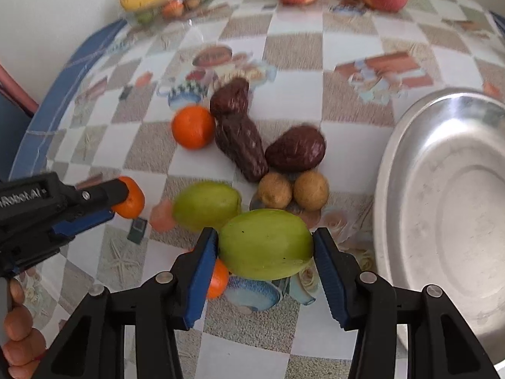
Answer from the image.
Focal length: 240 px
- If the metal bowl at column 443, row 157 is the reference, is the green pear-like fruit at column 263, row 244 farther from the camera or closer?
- closer
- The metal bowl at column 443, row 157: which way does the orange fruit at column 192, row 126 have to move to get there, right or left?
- right
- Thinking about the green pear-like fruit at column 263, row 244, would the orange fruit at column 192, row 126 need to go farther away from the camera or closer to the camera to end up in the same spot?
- closer
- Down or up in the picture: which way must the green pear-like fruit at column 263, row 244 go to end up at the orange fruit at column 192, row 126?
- up
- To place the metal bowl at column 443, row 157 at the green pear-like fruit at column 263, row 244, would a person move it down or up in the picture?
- down
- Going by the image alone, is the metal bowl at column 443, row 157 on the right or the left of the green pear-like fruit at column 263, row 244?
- right
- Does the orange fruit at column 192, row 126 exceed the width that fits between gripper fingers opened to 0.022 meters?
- yes
